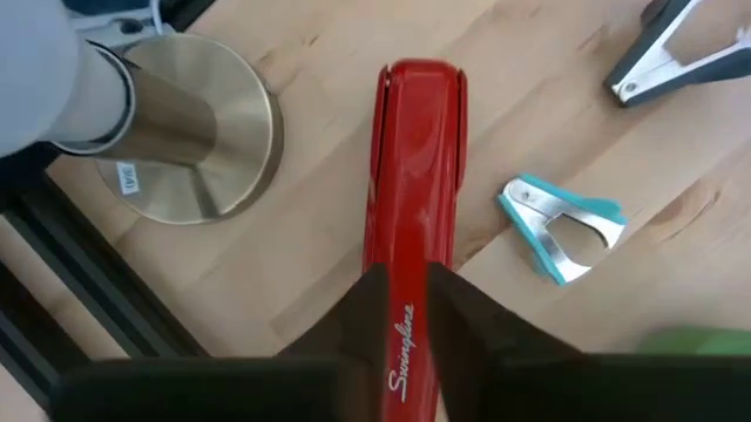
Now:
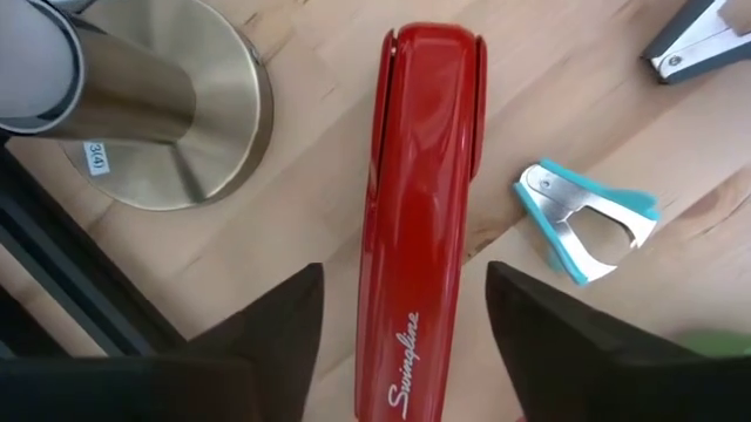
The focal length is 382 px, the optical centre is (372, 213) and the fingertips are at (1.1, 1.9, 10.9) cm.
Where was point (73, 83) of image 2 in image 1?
[124, 114]
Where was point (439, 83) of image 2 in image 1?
[427, 110]
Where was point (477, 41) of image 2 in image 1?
[458, 74]
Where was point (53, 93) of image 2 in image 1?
[107, 121]
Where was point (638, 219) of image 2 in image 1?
[608, 224]
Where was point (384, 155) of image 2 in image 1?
[381, 173]
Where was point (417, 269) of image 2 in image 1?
[412, 267]
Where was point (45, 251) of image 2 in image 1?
[79, 263]
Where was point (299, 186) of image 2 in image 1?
[305, 204]
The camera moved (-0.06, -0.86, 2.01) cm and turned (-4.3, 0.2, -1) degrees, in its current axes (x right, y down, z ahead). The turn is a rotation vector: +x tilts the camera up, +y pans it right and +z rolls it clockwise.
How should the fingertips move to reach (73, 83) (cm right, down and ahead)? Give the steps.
Match in image 1: (124, 114)
Lens distortion: small
With the camera's turn undone = (124, 114) rotated by (4.3, -0.2, 1) degrees = (118, 78)
Shift in x = 118 - 73 = 45 px
Pixels from centre = 118 - 372 = -254 px
Depth = (focal length × move right - pixels from centre × move ahead) / shift = (382 × (-0.06) - (-254) × 2.01) / 45 = (-22.92 - (-510.54)) / 45 = 487.62 / 45 = 10.8 cm
Right of the camera = (x - centre x) × depth / focal length = (73 - 372) × 10.8 / 382 = -8.5 cm
Down from the camera = (y - centre y) × depth / focal length = (83 - 213) × 10.8 / 382 = -3.7 cm
From the fingertips = (right, down, depth) - fingertips = (-8.5, -3.7, 10.8) - (1.1, 1.9, 10.9) = (-9.6, -5.6, -0.1) cm
Between the fingers? no
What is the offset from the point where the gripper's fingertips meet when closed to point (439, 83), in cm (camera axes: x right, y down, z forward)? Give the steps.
Match in image 1: (427, 110)
Lens distortion: small
With the camera's turn undone = (427, 110) rotated by (4.3, -0.2, 1) degrees = (429, 80)
Shift in x = 429 - 439 = -10 px
Pixels from centre = 429 - 372 = 57 px
Depth = (focal length × move right - pixels from centre × move ahead) / shift = (382 × (-0.06) - 57 × 2.01) / (-10) = (-22.92 - 114.57) / (-10) = -137.49 / (-10) = 13.7 cm
Right of the camera = (x - centre x) × depth / focal length = (439 - 372) × 13.7 / 382 = 2.4 cm
Down from the camera = (y - centre y) × depth / focal length = (83 - 213) × 13.7 / 382 = -4.7 cm
From the fingertips = (right, down, depth) - fingertips = (2.4, -4.7, 13.7) - (1.1, 1.9, 10.9) = (1.3, -6.6, 2.8) cm
Between the fingers? no
